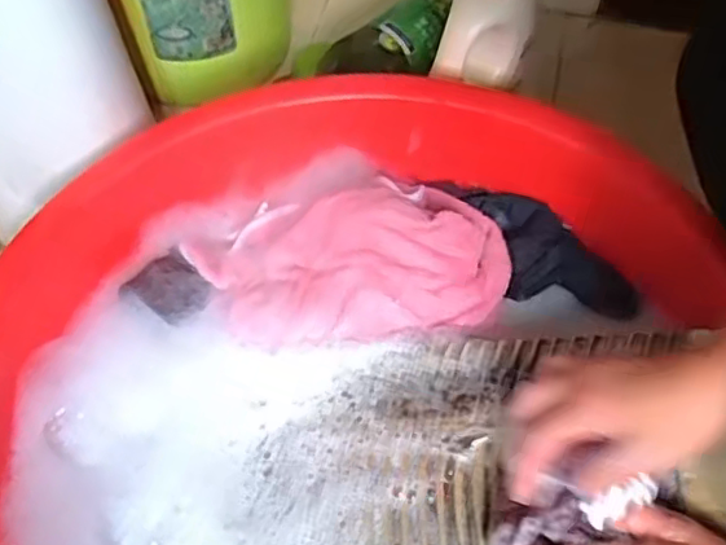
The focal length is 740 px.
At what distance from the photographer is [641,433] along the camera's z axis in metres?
0.494

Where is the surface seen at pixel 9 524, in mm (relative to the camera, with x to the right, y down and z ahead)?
(-238, 170, 484)

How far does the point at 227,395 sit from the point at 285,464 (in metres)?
0.071

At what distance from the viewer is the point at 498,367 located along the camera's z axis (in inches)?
22.05

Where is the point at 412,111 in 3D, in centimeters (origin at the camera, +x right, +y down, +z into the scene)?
(4.0, -13.2, 62.4)

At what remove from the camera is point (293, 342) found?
585 millimetres

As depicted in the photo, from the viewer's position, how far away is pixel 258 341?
0.586m

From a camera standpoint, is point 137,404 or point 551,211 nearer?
point 137,404

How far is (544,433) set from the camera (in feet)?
1.774

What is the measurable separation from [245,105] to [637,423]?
38.9cm

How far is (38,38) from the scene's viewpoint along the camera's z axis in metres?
0.575

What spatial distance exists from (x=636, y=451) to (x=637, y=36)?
2.029ft

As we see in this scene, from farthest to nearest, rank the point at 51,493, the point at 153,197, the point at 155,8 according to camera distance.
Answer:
the point at 155,8 > the point at 153,197 > the point at 51,493

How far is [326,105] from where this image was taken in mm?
622

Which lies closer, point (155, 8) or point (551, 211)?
point (551, 211)

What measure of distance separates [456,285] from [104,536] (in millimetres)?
316

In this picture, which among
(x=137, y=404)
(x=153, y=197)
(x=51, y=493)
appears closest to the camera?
(x=51, y=493)

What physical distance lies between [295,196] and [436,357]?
196 mm

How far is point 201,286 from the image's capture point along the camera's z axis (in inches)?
24.13

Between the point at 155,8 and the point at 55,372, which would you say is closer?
the point at 55,372

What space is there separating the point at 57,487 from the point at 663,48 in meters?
0.836

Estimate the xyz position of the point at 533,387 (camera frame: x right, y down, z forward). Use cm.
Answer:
(12.7, 8.6, 54.9)

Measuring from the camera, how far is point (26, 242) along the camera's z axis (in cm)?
55.4
